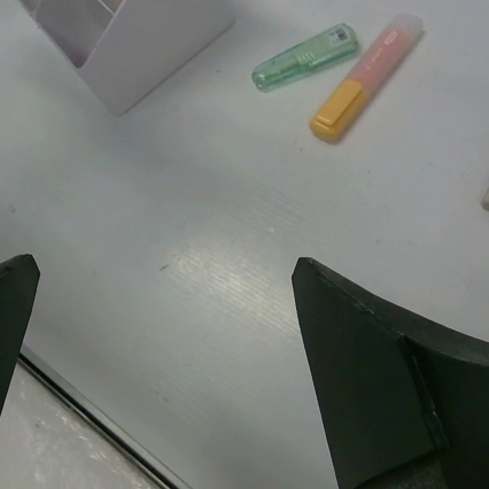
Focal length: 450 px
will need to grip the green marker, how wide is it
~2.6 centimeters

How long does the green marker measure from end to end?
~8.5 centimeters

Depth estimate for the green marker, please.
~35.3 centimeters

